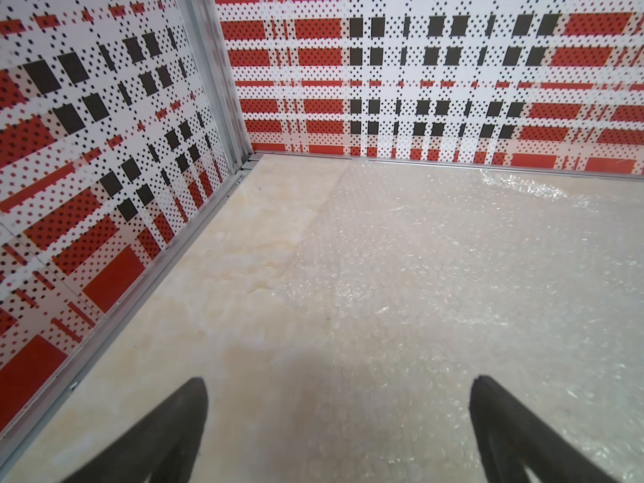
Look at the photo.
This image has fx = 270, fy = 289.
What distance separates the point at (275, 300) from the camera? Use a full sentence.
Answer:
The point at (275, 300) has a depth from the camera of 26.9 centimetres.
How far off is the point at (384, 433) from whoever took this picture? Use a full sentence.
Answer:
The point at (384, 433) sits 18.2 centimetres from the camera.
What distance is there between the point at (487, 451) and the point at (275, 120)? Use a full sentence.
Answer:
Measured point to point, the point at (487, 451) and the point at (275, 120) are 51.4 centimetres apart.
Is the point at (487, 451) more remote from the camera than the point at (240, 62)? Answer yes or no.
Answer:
No.
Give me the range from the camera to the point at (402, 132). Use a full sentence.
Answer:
Looking through the camera, the point at (402, 132) is about 46.4 centimetres away.
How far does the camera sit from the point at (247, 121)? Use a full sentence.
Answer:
Along the camera's viewing axis, the point at (247, 121) is 51.0 centimetres out.
